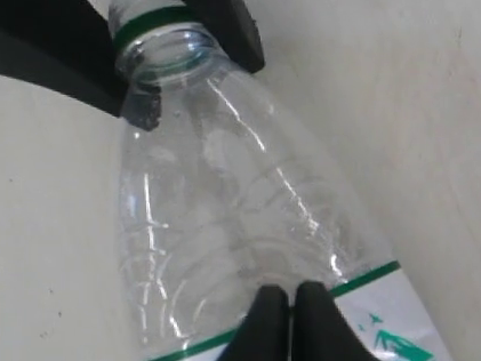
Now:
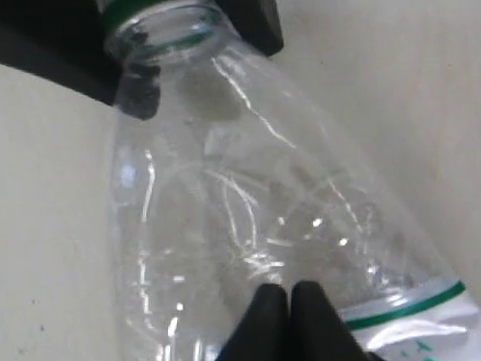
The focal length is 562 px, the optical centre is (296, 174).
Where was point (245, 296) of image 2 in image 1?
[250, 291]
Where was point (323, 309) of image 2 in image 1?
on the gripper
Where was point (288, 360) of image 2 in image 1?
on the gripper
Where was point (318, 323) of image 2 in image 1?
on the gripper
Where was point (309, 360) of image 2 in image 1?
on the gripper
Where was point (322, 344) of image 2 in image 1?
on the gripper
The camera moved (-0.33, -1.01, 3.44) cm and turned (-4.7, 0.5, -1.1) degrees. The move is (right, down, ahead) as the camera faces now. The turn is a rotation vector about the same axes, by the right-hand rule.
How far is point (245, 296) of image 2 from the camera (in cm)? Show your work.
Same point in image 1: (250, 291)
Lens distortion: small
With the camera's turn undone = (250, 291) rotated by (4.7, -0.5, 1.1) degrees = (244, 243)
Parallax in y = 243 − 296 = -53 px
Pixels from centre = 243 − 174 = 69 px
Depth = (focal length × move down − pixels from centre × move ahead) / parallax = (562 × (-1.01) − 69 × 3.44) / (-53) = (-567.62 − 237.36) / (-53) = -804.98 / (-53) = 15.2 cm
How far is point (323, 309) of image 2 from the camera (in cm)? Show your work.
Same point in image 1: it moves with the camera, so can't triangulate
Depth by eye ≈ 10.3 cm
